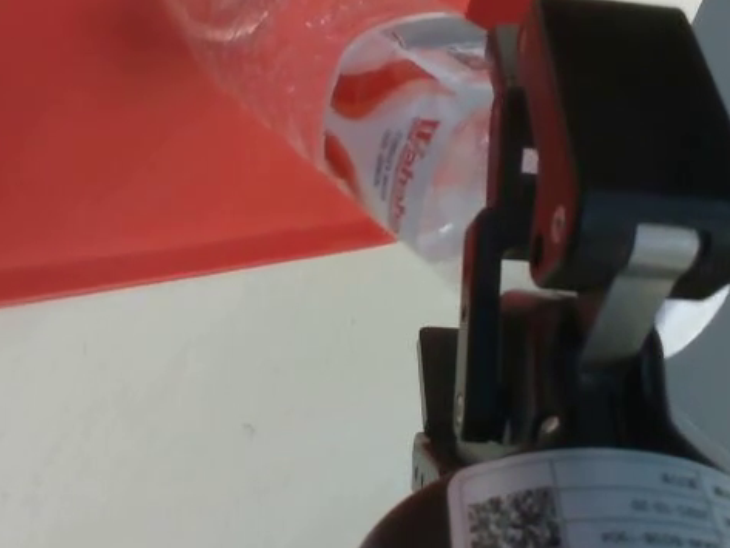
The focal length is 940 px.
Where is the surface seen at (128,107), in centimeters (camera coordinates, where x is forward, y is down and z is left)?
(37.4, -6.5, 9.2)

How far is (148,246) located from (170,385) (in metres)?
0.102

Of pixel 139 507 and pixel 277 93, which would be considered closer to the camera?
pixel 277 93

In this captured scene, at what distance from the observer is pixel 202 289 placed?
1.536ft

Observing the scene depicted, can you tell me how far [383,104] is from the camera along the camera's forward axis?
0.899 ft

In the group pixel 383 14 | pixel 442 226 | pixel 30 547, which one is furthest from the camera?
pixel 30 547

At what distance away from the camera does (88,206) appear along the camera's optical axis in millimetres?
390

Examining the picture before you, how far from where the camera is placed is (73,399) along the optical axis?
456 millimetres

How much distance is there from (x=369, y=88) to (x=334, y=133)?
0.065 feet

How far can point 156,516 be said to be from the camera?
1.830ft

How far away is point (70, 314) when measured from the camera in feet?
1.390

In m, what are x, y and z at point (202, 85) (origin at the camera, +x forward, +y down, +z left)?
(0.391, -0.077, 0.066)

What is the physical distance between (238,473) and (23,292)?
0.788 feet

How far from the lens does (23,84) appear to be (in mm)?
341

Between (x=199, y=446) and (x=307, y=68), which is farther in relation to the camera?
(x=199, y=446)

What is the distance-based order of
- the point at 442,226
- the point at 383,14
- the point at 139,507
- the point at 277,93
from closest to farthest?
the point at 442,226 < the point at 383,14 < the point at 277,93 < the point at 139,507

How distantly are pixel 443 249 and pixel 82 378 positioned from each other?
0.250 m

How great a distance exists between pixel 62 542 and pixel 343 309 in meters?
0.204

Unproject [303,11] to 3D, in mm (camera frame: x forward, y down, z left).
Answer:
(305, -83, 20)

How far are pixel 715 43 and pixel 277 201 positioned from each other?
0.831 m

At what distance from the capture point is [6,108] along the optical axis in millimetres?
342

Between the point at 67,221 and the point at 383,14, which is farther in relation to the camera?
the point at 67,221

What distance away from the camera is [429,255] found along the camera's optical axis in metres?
0.275
